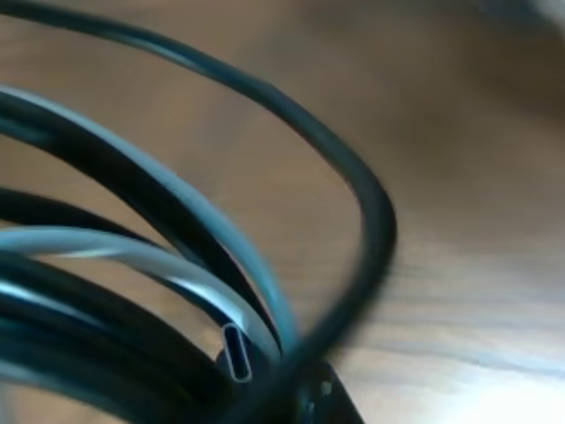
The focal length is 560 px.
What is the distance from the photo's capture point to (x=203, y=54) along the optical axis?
286mm

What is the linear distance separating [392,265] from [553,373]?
0.07 metres

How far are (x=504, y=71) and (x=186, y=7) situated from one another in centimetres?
17.3

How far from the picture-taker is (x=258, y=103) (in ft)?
0.86

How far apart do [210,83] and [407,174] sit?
11.9 centimetres

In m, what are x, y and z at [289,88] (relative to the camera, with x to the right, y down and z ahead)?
(0.003, -0.056, 0.253)

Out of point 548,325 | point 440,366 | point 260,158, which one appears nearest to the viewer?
point 548,325

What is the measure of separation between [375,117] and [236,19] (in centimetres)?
9.5

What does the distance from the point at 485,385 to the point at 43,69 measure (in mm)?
339

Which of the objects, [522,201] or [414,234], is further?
[414,234]

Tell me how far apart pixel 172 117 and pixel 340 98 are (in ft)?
0.34

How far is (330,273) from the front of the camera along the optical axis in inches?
9.36

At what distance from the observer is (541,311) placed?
190 mm

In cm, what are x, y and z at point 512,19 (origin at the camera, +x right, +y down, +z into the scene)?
(8.0, -6.7, 19.7)

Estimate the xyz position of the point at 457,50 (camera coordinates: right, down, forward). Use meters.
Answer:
(0.064, -0.060, 0.208)

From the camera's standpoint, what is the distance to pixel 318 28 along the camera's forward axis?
0.24 metres

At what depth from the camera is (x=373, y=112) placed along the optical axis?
0.23 metres

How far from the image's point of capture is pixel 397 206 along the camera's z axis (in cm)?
22.1

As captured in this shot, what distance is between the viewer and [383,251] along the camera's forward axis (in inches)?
8.78

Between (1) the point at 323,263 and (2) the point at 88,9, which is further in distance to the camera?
(2) the point at 88,9

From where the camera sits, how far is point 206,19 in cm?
28.6

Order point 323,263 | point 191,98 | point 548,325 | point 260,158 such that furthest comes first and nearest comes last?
point 191,98
point 260,158
point 323,263
point 548,325

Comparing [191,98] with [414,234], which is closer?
[414,234]
